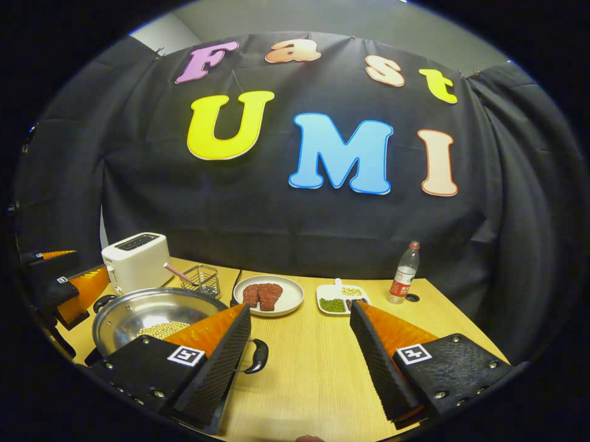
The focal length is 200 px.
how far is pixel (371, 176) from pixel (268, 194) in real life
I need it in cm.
35.6 cm
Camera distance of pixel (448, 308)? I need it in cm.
44.0 cm
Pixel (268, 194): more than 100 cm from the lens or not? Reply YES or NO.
NO
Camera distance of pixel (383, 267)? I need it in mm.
669 mm
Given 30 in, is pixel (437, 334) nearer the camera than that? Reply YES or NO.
YES
